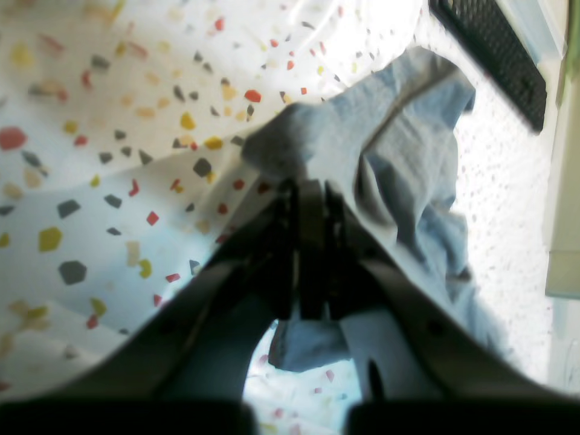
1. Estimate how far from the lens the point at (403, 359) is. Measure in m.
about 0.063 m
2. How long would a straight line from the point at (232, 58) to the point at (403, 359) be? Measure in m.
about 0.284 m
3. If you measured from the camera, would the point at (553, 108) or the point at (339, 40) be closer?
the point at (339, 40)
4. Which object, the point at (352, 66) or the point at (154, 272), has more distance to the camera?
the point at (352, 66)
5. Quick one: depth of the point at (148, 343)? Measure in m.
about 0.061 m
